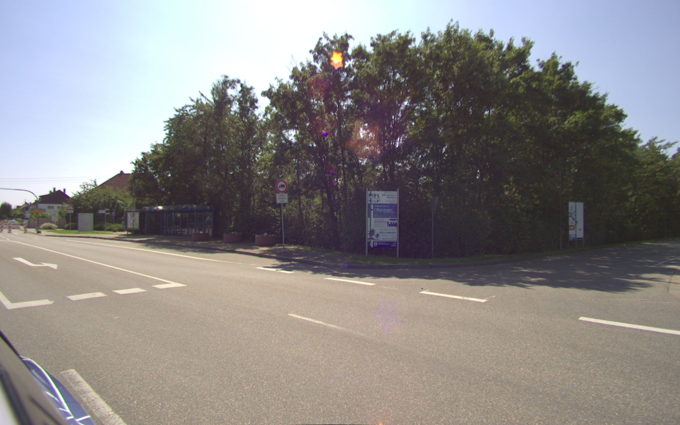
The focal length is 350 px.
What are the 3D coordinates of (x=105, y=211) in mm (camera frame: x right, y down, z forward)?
(-34053, 116, 52376)

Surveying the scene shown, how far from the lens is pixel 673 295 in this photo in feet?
24.7

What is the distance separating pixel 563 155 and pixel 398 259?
52.0ft

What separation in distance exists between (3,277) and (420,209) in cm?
1401

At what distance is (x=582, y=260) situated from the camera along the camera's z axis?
649 inches

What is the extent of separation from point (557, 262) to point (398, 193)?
23.9ft

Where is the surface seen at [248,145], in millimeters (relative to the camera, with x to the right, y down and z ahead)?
(-6403, -4797, 26274)

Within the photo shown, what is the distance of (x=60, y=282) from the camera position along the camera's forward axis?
328 inches

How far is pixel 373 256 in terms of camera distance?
49.5ft

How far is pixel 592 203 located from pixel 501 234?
576 inches

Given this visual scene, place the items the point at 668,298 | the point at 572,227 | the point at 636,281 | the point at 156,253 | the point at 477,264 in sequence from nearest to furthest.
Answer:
the point at 668,298 → the point at 636,281 → the point at 477,264 → the point at 156,253 → the point at 572,227

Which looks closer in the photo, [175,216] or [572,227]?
[572,227]

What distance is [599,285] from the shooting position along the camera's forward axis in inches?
344

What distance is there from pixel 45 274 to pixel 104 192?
66.5 metres

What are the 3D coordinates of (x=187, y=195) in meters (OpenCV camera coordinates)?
(-12.28, -1.28, 29.49)

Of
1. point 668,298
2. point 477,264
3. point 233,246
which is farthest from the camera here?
point 233,246

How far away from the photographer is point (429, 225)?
15.2 meters

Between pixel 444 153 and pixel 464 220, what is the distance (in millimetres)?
3080

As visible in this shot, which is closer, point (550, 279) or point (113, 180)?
point (550, 279)

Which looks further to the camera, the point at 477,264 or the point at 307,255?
the point at 307,255

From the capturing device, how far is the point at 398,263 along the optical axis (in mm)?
12944

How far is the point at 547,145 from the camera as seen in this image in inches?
801

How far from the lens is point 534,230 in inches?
786
